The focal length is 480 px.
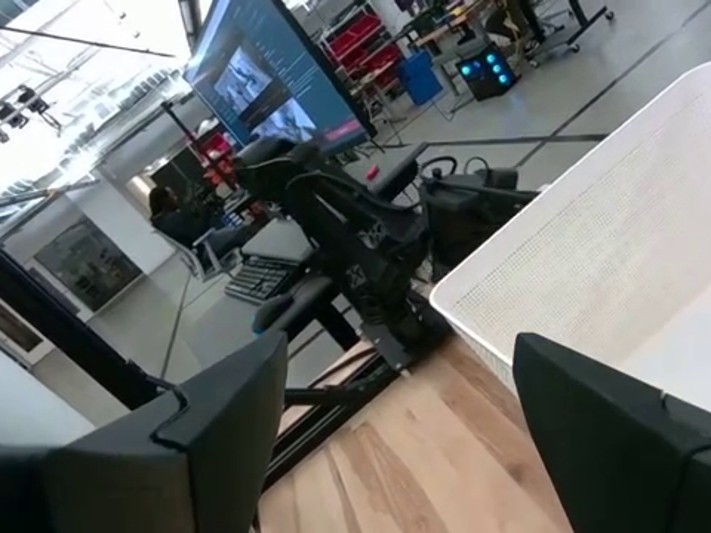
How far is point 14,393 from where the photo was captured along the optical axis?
4.015m

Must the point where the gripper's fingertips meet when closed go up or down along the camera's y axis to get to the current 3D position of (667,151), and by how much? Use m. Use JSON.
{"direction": "up", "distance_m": 0.135}

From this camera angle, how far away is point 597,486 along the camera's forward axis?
2.96 inches

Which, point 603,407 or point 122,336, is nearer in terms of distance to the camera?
point 603,407

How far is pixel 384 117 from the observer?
586.0 centimetres

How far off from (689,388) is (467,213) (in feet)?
0.917

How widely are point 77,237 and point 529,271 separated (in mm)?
5784

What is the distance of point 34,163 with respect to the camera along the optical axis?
15.708 feet

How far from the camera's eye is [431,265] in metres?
0.631

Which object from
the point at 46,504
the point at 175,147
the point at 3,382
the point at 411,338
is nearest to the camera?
the point at 46,504

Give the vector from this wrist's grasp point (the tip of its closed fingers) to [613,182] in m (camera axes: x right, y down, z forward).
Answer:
(0.249, -0.103, 0.372)

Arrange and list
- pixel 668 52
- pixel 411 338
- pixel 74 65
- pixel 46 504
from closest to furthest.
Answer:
pixel 46 504 → pixel 411 338 → pixel 668 52 → pixel 74 65

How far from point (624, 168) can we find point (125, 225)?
5638 mm

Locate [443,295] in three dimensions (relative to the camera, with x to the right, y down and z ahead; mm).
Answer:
(84, 28, 458)

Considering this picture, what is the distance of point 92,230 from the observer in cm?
529.1

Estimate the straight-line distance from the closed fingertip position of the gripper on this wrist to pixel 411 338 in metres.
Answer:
0.672

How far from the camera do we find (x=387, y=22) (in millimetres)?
5503

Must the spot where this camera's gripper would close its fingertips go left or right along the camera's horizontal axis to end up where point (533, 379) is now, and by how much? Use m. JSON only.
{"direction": "right", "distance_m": 0.025}

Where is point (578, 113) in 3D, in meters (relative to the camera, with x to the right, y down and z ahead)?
(1.538, -1.057, 3.303)

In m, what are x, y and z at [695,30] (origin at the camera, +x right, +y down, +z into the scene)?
(2.227, -1.547, 3.125)

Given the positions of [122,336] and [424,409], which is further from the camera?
[122,336]

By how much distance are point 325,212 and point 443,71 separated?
5745mm

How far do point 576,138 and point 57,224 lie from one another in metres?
5.102

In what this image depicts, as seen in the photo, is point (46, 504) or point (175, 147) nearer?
point (46, 504)

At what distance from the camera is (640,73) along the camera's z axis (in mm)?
3160

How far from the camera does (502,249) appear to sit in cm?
46.9

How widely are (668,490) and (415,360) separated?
733 millimetres
